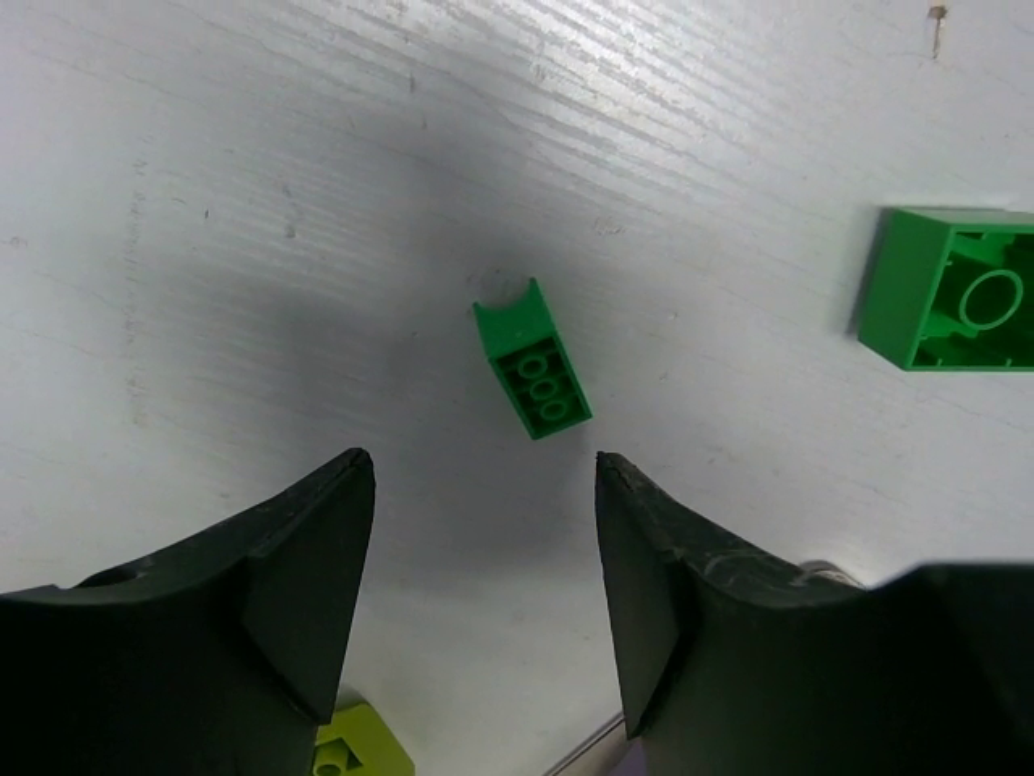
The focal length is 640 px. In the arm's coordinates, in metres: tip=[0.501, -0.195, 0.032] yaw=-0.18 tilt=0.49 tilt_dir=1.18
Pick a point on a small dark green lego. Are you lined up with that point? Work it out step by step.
Small dark green lego: at (522, 343)
Going straight down, the gripper lands at: (478, 436)
Error right in the picture ≈ 0.009 m
Error up in the picture ≈ 0.031 m
Picture right, in the arm's axes = (cos(yaw), sin(yaw)) = (cos(-0.18), sin(-0.18)) = (0.984, -0.179)
Picture up, in the arm's axes = (-sin(yaw), cos(yaw)) = (0.179, 0.984)
Move = error right × picture right + error up × picture up = 0.009 × (0.984, -0.179) + 0.031 × (0.179, 0.984) = (0.014, 0.029) m
New position = tip + move = (0.501, -0.195) + (0.014, 0.029) = (0.515, -0.166) m
Length of the move = √(0.014² + 0.029²) = 0.032 m
Lined up (within 0.02 m)? 0.032 ≥ 0.02, so no
